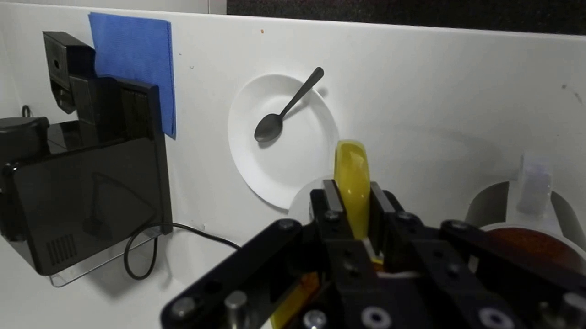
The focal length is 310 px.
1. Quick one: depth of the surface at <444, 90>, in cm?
Roughly 30.8 cm.
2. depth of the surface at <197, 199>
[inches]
About 23.4 in.
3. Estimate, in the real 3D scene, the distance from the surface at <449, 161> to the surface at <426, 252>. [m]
Close to 0.258 m.
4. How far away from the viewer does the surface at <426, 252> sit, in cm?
9.9 cm or so.
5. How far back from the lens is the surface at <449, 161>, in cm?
The camera is 32.4 cm from the surface at <449, 161>.
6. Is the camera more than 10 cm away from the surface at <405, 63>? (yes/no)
yes
